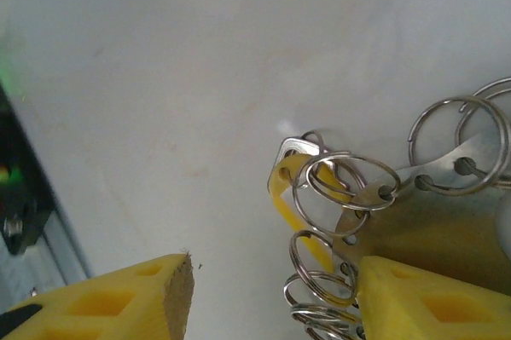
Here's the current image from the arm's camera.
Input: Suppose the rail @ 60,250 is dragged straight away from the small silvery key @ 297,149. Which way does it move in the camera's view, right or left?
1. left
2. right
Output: 1. left
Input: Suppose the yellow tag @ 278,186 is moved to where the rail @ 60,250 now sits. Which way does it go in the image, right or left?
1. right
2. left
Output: 2. left
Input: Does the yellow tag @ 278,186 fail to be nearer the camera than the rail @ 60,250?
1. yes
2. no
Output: 2. no
